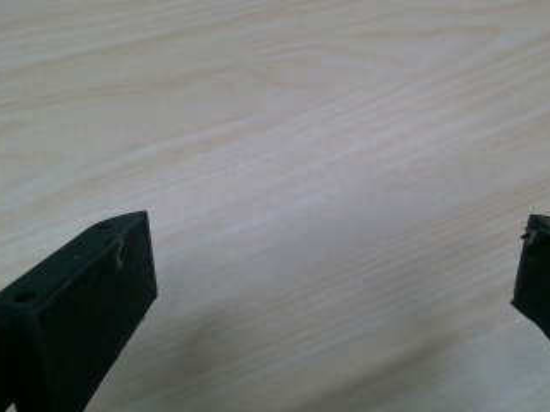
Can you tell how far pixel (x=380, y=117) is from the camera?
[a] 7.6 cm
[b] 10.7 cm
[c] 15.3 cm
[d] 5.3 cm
c
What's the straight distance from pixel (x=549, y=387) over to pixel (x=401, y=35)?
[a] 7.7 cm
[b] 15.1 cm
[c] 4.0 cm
b
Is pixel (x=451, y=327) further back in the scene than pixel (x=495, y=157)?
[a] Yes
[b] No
b
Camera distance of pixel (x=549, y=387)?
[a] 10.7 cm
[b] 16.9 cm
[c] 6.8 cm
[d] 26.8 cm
a
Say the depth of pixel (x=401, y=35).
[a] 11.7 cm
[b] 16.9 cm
b
